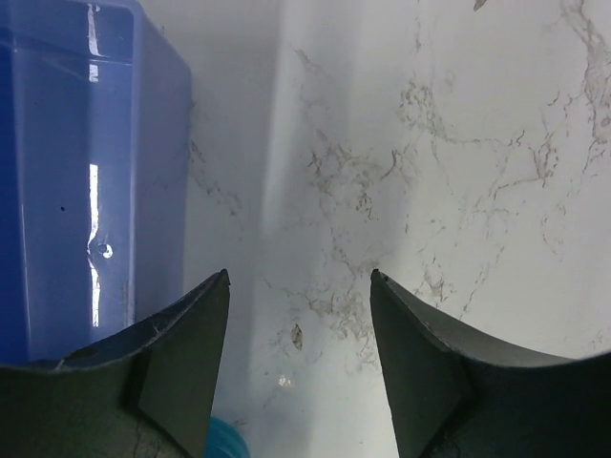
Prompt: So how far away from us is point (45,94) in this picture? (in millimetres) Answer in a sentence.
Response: In camera coordinates, point (45,94) has a depth of 153 mm.

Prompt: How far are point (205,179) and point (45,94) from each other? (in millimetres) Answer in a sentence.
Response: The distance from point (205,179) to point (45,94) is 73 mm.

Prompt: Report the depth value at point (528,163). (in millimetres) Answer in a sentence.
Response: The distance between the lens and point (528,163) is 173 mm.

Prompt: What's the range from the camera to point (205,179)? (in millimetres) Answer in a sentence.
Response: Looking through the camera, point (205,179) is about 167 mm away.

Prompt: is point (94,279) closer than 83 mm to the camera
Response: no

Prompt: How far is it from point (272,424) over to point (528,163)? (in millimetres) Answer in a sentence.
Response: A straight line from point (272,424) to point (528,163) would be 182 mm long.

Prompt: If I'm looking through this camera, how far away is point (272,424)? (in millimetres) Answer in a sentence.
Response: The z-distance from the camera to point (272,424) is 196 mm.

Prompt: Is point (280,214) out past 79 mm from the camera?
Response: yes

